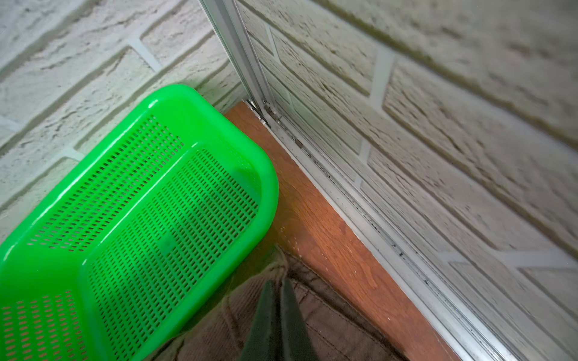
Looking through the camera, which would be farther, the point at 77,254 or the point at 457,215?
the point at 77,254

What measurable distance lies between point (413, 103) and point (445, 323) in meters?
0.260

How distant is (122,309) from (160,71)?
0.329 m

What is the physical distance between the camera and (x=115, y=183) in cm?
32.0

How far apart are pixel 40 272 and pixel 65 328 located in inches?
3.41

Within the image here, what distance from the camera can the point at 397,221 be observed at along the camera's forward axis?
26.2cm

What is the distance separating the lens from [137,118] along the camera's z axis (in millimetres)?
298

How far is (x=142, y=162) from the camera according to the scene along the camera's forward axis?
0.330 metres

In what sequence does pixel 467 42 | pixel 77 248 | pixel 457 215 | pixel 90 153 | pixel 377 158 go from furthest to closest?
pixel 77 248
pixel 90 153
pixel 377 158
pixel 457 215
pixel 467 42

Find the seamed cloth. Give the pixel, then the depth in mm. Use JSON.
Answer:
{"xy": [328, 322], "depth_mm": 227}

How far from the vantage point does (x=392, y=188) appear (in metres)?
0.211

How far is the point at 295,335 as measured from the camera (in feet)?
0.205

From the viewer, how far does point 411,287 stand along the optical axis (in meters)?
0.257

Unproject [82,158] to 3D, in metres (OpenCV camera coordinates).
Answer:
(-0.297, -0.026, 0.308)

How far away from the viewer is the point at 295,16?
160 mm

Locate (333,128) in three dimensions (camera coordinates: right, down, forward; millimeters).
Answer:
(65, -53, 240)

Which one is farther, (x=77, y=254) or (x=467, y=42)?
(x=77, y=254)

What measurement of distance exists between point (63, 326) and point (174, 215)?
0.637 feet
